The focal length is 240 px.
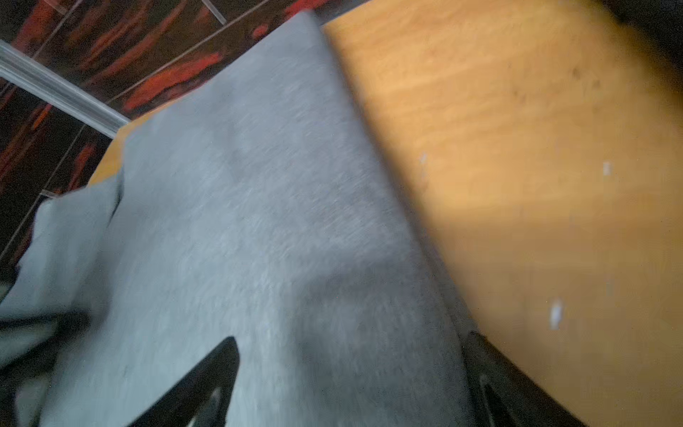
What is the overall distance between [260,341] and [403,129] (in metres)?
0.161

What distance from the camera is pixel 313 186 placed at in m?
0.147

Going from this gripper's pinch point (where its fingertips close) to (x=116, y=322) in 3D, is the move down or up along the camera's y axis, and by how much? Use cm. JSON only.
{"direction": "down", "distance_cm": 2.9}

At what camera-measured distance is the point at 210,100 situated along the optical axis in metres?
0.250

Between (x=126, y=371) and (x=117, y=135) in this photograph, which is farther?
(x=117, y=135)

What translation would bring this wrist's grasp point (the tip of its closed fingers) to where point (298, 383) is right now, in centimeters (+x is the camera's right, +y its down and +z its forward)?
(-2.1, 2.7, 2.2)

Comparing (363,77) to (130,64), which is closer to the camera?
(363,77)

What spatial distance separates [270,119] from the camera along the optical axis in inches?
7.48

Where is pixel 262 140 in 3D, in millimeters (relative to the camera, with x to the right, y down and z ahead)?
(-59, -52, 183)

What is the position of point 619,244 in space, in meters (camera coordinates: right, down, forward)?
(0.125, 0.013, 0.107)

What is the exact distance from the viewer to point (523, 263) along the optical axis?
0.393 ft

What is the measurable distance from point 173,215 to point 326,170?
14.6 cm

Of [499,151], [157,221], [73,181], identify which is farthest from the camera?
[73,181]

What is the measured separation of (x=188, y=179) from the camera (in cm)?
21.1

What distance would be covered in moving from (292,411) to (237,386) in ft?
0.119

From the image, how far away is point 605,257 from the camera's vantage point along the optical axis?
0.107 meters

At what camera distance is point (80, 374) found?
17.9cm

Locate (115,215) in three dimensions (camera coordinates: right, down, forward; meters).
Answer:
(-0.247, 0.002, 0.261)

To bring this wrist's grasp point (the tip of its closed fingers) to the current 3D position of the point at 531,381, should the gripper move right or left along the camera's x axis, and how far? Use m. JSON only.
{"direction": "right", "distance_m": 0.055}

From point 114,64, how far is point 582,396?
0.718m

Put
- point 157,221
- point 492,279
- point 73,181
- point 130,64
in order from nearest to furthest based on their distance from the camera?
1. point 492,279
2. point 157,221
3. point 130,64
4. point 73,181

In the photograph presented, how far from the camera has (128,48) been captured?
421 millimetres

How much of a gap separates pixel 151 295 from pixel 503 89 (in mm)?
283

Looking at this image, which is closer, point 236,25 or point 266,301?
point 266,301

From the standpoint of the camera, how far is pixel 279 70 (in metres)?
0.215

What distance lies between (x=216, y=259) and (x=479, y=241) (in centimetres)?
16.2

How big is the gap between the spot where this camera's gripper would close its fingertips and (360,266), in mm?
39
